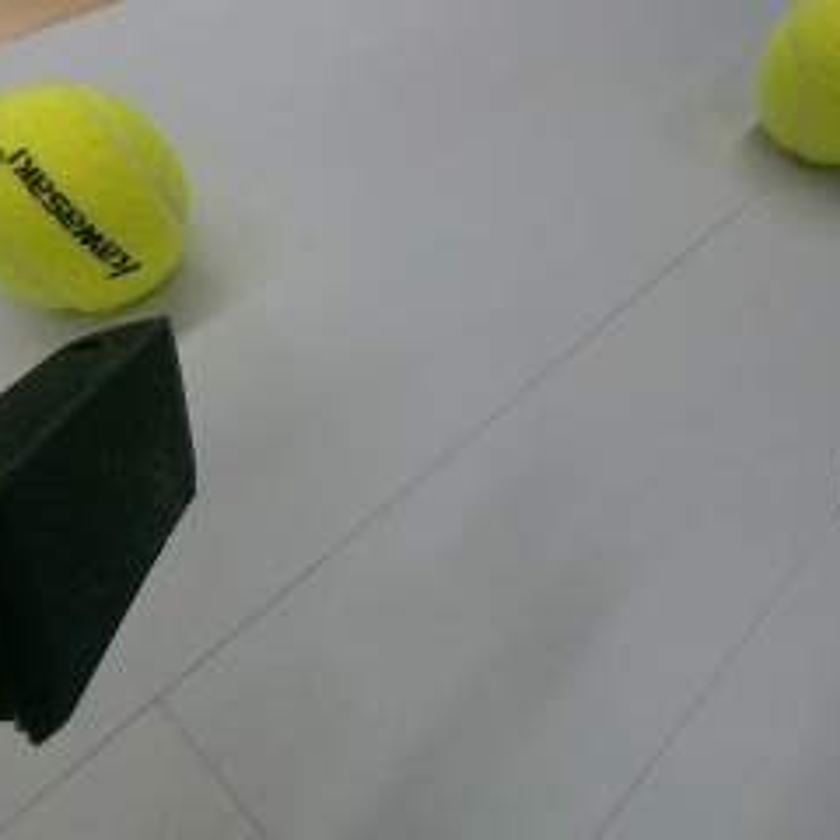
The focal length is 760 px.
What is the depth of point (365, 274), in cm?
26.1
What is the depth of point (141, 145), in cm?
21.8
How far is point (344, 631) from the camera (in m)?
0.186
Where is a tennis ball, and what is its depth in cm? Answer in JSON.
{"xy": [64, 183], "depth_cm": 20.2}
